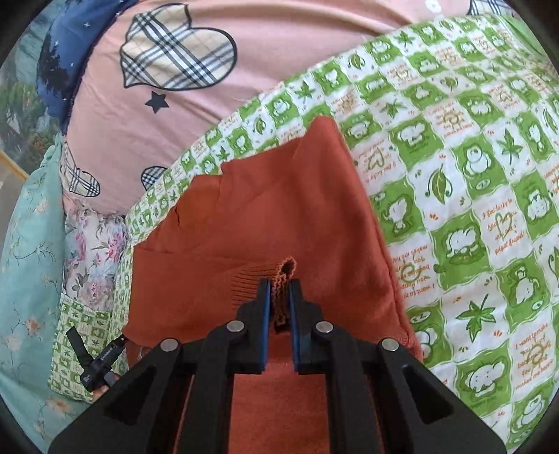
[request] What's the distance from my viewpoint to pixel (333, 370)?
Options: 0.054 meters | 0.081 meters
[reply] 0.054 meters
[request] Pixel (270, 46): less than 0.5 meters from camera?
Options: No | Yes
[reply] Yes
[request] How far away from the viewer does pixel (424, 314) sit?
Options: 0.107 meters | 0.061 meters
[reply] 0.107 meters
